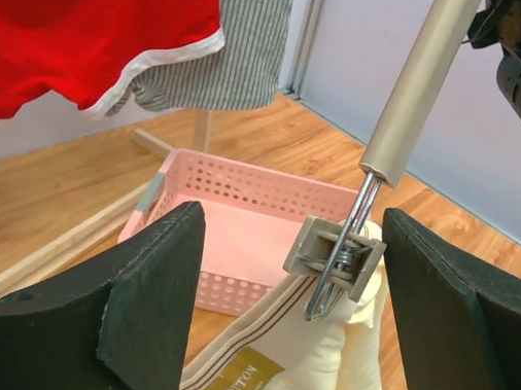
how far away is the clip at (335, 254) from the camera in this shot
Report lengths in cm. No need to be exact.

15

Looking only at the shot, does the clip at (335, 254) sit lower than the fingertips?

yes

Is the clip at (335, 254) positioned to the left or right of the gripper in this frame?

right

